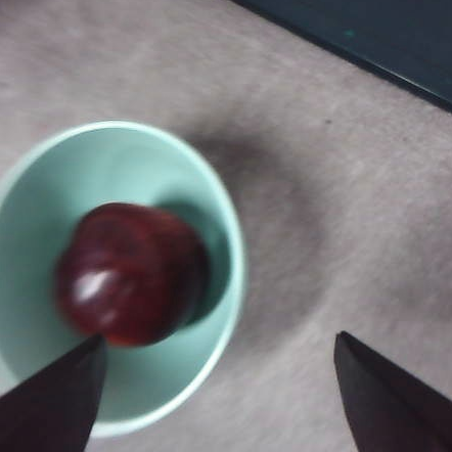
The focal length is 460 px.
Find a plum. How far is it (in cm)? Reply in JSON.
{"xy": [131, 273], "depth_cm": 17.4}
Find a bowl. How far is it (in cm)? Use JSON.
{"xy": [5, 229], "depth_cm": 20.9}
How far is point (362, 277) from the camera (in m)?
0.201
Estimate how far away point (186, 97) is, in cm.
23.8
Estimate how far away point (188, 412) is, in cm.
22.0
